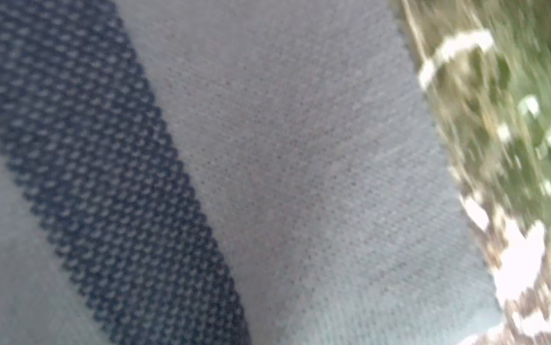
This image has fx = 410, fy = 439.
Input: What's the depth to the surface at (485,61)? Use a full sentence.
Output: From where the picture was taken, the surface at (485,61) is about 17.0 cm away.
Input: What's farther from the viewpoint: the surface at (404,29) or the surface at (529,255)? Use a full sentence.
Output: From the camera's viewpoint, the farther of the surface at (404,29) and the surface at (529,255) is the surface at (529,255).
Input: If you measured from the camera, would the surface at (539,71) or the surface at (535,261) be closer? Use a full sentence.
Output: Of the surface at (539,71) and the surface at (535,261), the lower depth value goes to the surface at (539,71).
Input: Along the viewing direction, how far away is the surface at (496,249)? Use a full sentence.
Output: The camera depth at the surface at (496,249) is 20.0 cm.
